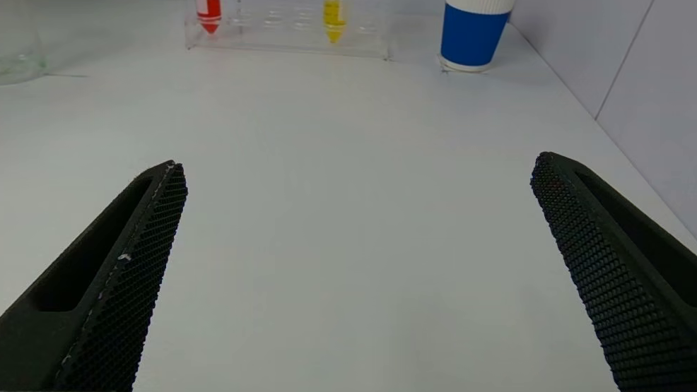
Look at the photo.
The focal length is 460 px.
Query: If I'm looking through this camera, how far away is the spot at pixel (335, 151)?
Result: 37.5 cm
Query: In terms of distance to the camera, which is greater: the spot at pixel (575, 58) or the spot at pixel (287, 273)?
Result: the spot at pixel (575, 58)
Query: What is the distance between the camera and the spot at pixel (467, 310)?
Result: 26.2 cm
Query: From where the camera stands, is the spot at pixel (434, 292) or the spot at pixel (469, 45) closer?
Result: the spot at pixel (434, 292)
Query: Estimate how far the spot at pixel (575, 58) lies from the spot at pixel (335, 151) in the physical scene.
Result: 30.1 cm
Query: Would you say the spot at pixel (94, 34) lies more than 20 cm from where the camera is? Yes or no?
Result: yes
